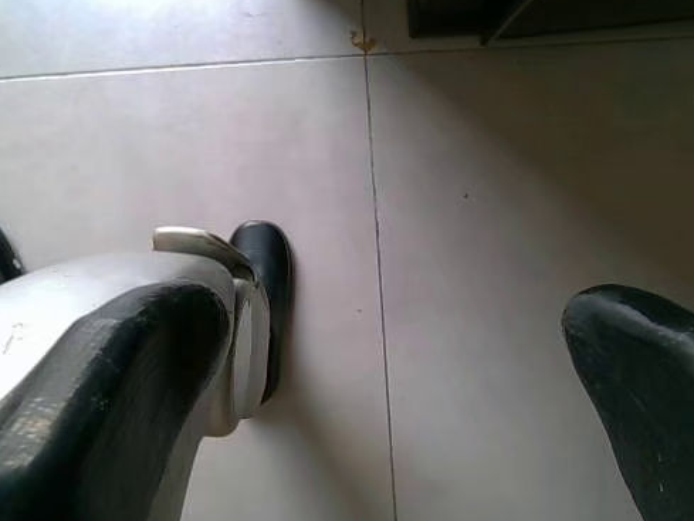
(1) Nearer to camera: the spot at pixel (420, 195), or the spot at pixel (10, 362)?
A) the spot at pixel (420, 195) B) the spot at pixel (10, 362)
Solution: B
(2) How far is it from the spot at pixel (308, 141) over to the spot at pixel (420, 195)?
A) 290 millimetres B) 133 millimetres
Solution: B
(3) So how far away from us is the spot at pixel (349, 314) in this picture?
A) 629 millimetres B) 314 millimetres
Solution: A
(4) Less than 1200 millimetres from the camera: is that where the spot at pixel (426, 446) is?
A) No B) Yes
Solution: B
